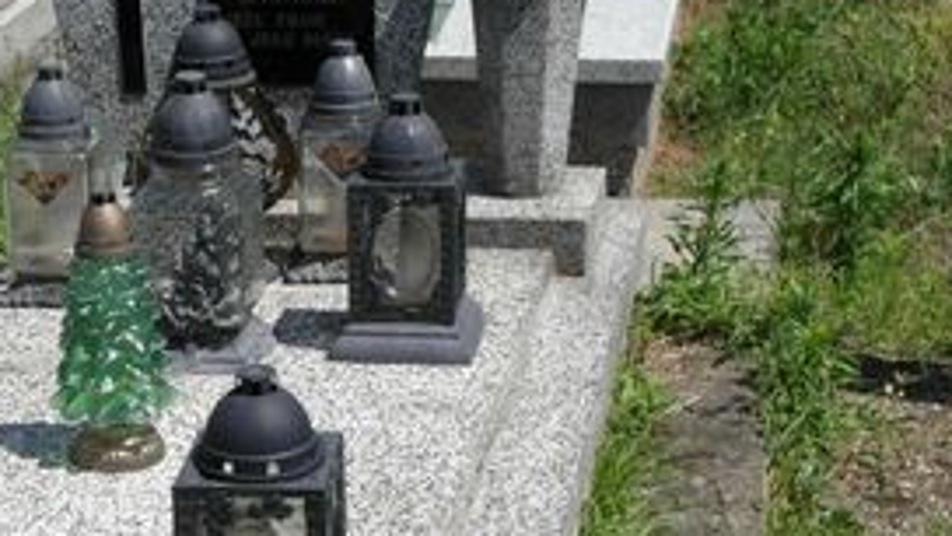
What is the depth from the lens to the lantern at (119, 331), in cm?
271.1
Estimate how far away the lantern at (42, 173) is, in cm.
320.8
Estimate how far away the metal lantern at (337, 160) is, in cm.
322.6
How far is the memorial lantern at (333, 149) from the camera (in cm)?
322.6
